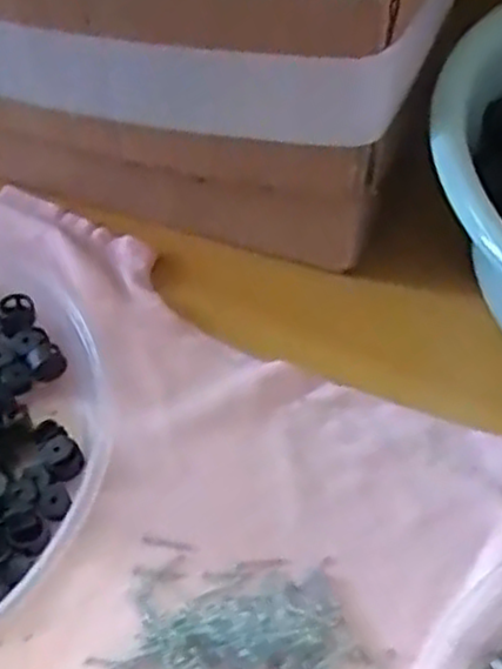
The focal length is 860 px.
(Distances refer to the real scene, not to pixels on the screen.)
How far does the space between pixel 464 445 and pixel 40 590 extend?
0.192 m

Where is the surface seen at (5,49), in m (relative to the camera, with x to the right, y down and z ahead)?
(-0.114, -0.131, 0.396)

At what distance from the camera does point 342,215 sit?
418 mm

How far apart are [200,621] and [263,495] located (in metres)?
0.063

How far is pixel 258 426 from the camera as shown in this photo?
386 millimetres

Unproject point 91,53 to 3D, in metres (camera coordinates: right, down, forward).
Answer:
(-0.069, -0.121, 0.373)

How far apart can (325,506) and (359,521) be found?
0.015m

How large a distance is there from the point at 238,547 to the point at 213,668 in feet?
0.169

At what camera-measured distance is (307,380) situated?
1.312ft

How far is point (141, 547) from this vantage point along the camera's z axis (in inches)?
13.65

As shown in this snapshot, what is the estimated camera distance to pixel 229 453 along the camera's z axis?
0.377 m

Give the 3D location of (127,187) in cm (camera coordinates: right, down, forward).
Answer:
(-6.5, -7.6, 44.8)

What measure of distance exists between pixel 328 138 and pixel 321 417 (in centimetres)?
12.3

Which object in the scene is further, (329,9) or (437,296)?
(437,296)

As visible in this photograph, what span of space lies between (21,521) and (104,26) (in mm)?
210

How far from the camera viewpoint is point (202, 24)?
36.2 cm

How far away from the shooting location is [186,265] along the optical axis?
453mm

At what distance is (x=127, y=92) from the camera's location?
383mm

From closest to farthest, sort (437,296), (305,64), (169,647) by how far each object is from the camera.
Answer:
(169,647)
(305,64)
(437,296)

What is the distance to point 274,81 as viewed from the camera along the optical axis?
0.365 m

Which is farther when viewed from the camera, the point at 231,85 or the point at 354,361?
the point at 354,361

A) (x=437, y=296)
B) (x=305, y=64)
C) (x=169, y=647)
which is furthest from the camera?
(x=437, y=296)
